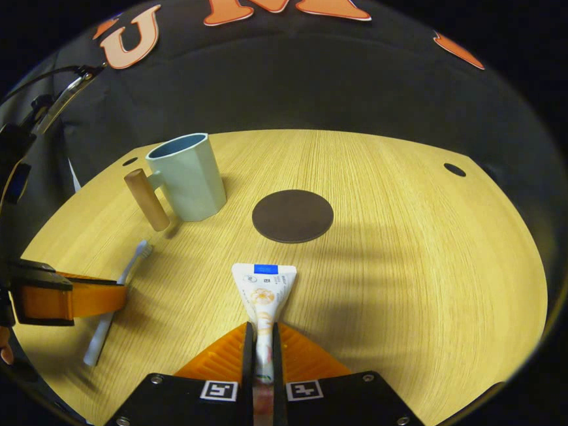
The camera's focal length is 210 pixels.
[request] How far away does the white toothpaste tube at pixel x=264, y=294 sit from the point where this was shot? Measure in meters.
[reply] I'd say 0.145 meters.
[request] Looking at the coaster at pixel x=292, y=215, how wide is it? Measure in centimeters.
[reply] Approximately 8.9 centimeters.
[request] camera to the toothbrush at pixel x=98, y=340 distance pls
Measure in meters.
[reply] The toothbrush at pixel x=98, y=340 sits about 0.135 meters away.
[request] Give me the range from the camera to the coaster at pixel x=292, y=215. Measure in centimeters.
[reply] The coaster at pixel x=292, y=215 sits about 22.3 centimeters away.
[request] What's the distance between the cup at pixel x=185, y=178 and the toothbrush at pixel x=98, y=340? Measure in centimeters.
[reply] I'd say 21.3 centimeters.
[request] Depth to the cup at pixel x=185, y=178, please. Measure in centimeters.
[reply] It's 19.7 centimeters away.
